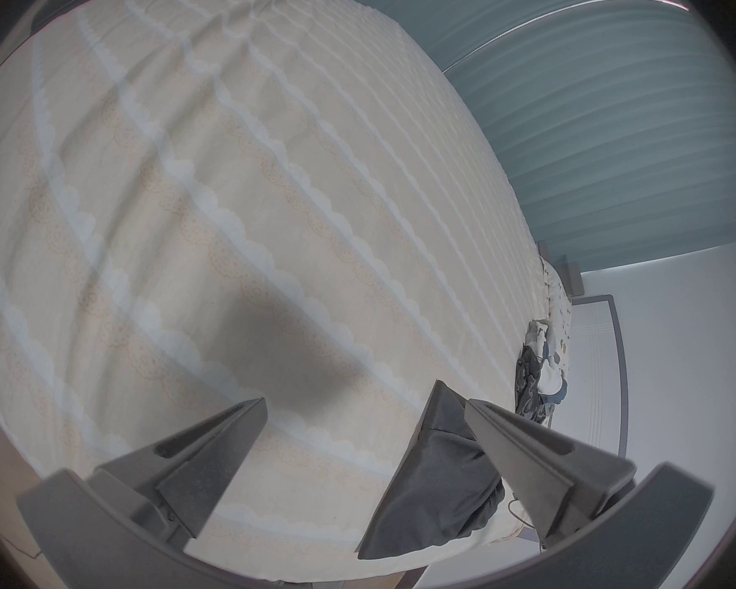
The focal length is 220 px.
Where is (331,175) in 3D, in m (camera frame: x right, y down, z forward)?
(-0.035, -0.112, 0.188)

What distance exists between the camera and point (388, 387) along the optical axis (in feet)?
0.643

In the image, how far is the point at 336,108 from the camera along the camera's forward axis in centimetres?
20.8

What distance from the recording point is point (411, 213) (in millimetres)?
262

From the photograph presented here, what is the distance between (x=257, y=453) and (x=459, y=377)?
266mm

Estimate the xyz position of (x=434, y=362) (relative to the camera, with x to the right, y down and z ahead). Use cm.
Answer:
(8.1, 8.2, 24.9)

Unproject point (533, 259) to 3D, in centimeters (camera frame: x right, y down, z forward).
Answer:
(81.8, -17.6, 91.0)

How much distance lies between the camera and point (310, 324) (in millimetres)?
156

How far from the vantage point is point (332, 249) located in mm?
179

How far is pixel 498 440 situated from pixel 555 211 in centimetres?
174.5

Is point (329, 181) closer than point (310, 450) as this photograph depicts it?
No

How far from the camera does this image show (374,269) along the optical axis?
20.7cm

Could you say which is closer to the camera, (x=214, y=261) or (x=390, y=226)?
(x=214, y=261)

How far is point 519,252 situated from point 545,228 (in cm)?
97.4

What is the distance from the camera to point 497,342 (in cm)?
40.2

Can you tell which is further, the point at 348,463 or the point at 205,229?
the point at 348,463

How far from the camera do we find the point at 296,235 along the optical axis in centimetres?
15.9

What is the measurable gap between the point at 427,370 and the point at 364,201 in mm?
199

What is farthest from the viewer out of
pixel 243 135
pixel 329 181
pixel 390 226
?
pixel 390 226

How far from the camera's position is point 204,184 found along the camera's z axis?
0.115m

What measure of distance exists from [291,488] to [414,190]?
0.345 m

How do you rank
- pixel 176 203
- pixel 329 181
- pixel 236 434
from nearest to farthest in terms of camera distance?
pixel 236 434 → pixel 176 203 → pixel 329 181

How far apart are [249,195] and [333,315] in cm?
11.1
